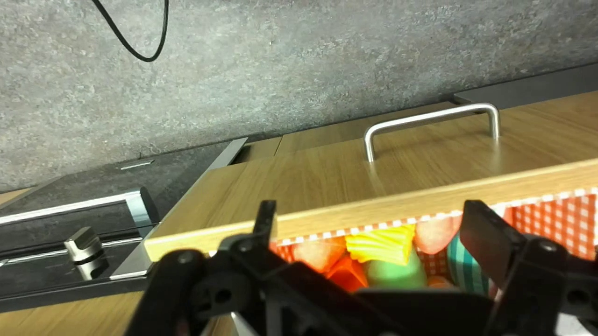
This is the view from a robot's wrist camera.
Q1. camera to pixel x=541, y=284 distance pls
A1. 9.0 centimetres

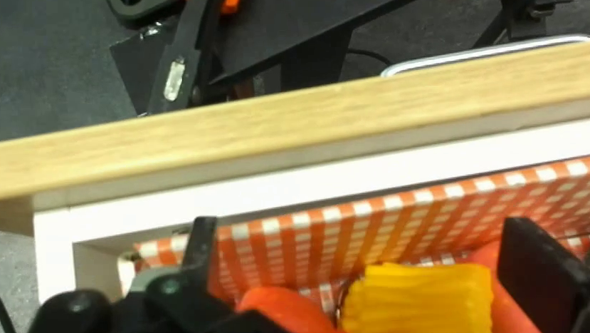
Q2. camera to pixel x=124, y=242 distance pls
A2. 17.5 centimetres

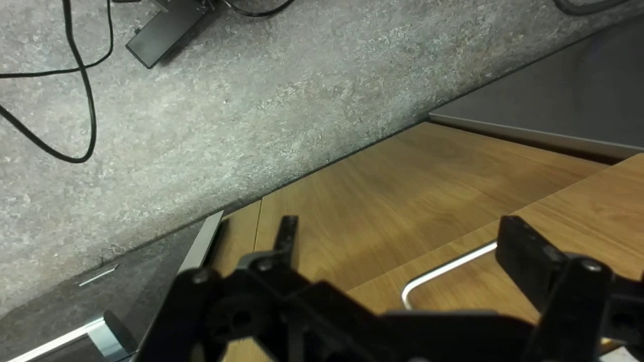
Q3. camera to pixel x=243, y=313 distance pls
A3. 11.5 centimetres

